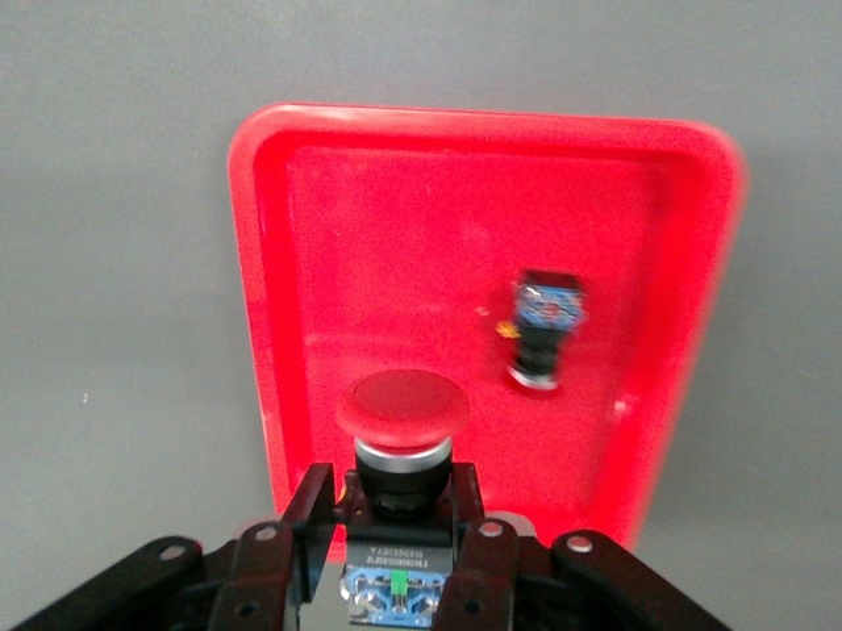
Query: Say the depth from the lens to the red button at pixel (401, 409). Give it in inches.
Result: around 5.8 in
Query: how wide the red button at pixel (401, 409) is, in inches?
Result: around 1.5 in
